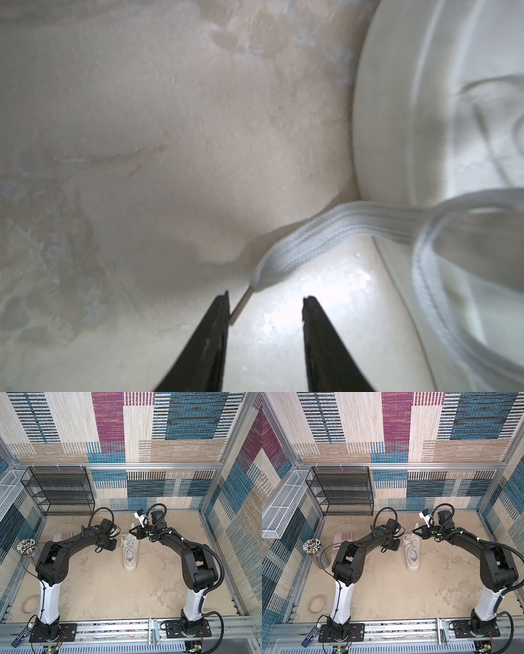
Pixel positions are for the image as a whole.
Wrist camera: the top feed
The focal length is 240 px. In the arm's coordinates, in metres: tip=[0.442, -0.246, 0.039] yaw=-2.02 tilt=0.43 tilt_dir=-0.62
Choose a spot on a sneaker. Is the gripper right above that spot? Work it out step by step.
Sneaker: pixel (398, 82)
Going straight down, the gripper lands at: (260, 285)
Gap right in the picture ~ 0.047 m
Gap up in the picture ~ 0.083 m
Picture right, in the arm's axes = (cos(yaw), sin(yaw)) = (cos(-2.02), sin(-2.02)) = (-0.434, -0.901)
Picture up, in the arm's axes = (-sin(yaw), cos(yaw)) = (0.901, -0.434)
Move = gap right * picture right + gap up * picture up = 0.047 * (-0.434, -0.901) + 0.083 * (0.901, -0.434) = (0.054, -0.078) m
Goal = tip + move = (0.442, -0.246) + (0.054, -0.078) = (0.496, -0.324) m
Distance to move = sqrt(0.054**2 + (-0.078)**2) = 0.095 m
Lined up (within 0.02 m)? 0.095 >= 0.02, so no
